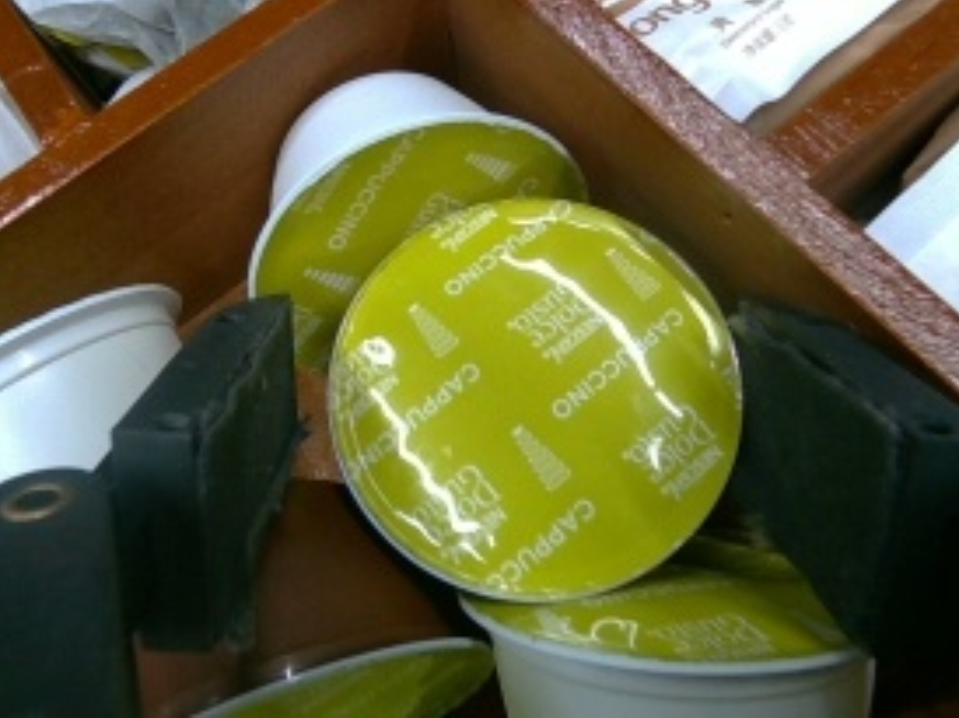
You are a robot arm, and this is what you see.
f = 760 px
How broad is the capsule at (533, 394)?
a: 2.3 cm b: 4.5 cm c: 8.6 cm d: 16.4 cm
b: 4.5 cm
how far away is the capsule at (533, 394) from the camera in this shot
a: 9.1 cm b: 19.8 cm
a: 9.1 cm
